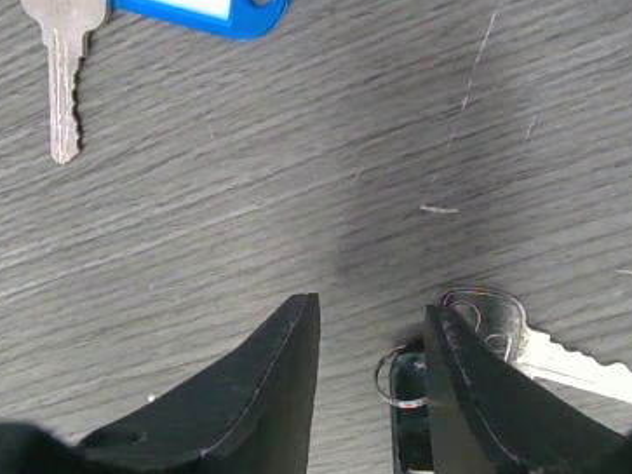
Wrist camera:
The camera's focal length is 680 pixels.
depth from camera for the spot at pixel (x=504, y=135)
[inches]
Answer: Roughly 5.5 inches.
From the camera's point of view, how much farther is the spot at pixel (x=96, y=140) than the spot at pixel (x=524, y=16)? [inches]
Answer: Roughly 1.5 inches.
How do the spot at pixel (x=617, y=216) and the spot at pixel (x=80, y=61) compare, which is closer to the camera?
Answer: The spot at pixel (x=617, y=216).
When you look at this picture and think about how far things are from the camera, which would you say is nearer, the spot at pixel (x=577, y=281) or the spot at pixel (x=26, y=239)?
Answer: The spot at pixel (x=577, y=281).
